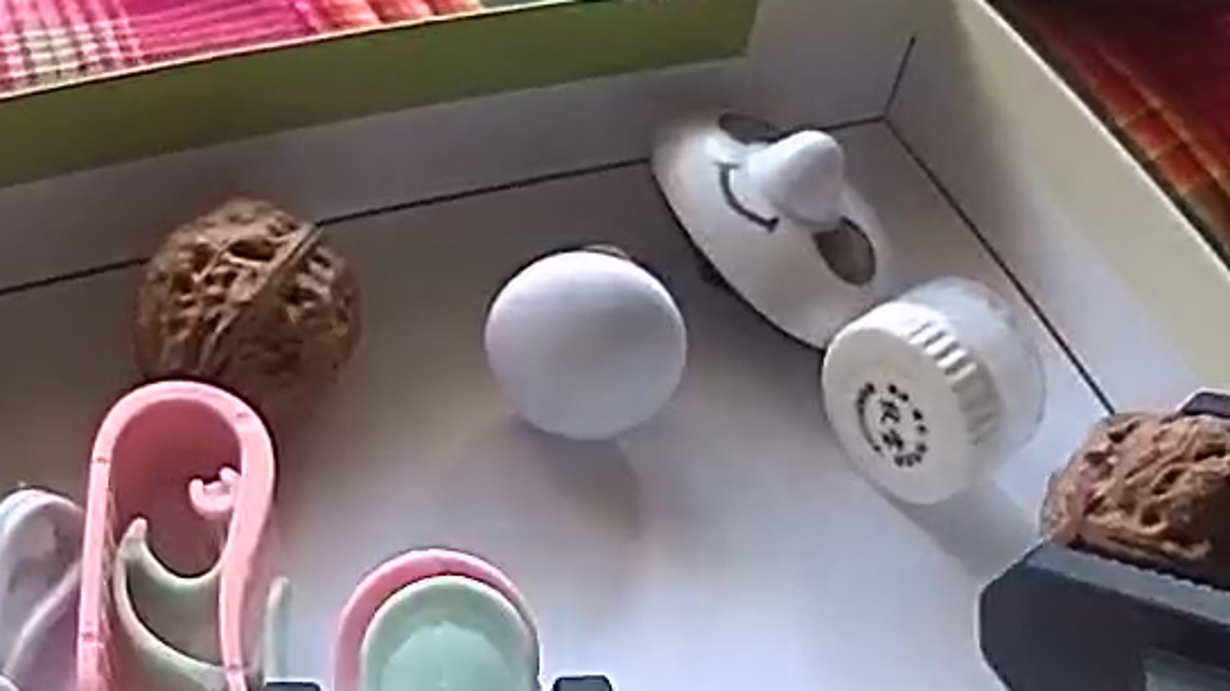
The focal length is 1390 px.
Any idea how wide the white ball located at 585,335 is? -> 1.0 in
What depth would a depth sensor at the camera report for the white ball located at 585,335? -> 6.8 in
